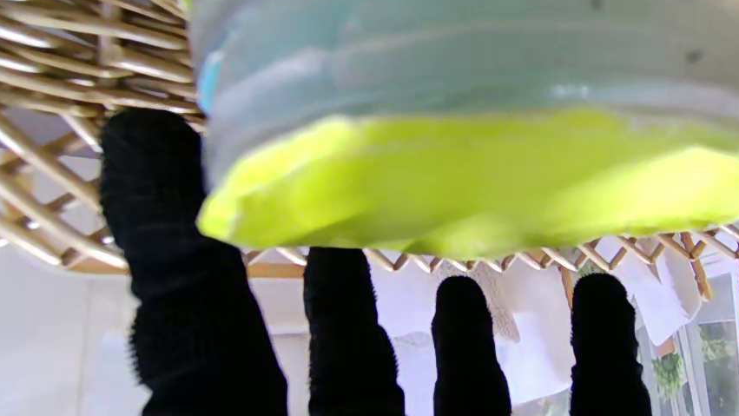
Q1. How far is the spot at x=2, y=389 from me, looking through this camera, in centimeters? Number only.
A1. 29.8

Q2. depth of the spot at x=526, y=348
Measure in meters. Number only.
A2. 0.471

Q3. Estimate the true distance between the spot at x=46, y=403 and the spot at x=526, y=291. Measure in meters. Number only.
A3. 0.377

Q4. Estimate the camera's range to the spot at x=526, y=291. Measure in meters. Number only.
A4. 0.460

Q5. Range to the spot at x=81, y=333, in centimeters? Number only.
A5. 31.9

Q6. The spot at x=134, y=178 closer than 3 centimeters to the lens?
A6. Nope

